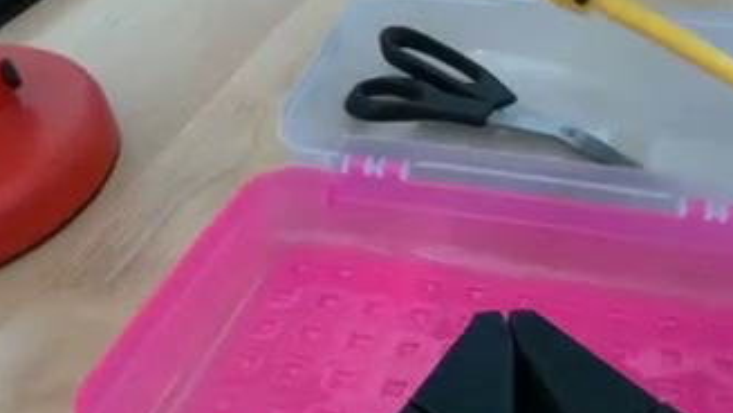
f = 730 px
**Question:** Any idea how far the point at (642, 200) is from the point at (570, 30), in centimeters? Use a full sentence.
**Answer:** The point at (642, 200) and the point at (570, 30) sit about 16.0 cm from each other.

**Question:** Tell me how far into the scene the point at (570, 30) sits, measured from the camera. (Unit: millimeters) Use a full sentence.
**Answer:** The point at (570, 30) has a depth from the camera of 389 mm.

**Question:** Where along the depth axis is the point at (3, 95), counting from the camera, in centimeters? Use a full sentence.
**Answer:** The distance between the lens and the point at (3, 95) is 32.8 cm.

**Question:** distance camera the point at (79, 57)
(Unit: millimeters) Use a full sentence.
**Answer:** In this image, the depth of the point at (79, 57) is roughly 418 mm.

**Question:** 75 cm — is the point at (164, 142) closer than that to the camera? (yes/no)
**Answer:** Yes

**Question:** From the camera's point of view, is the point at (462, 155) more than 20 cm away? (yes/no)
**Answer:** Yes

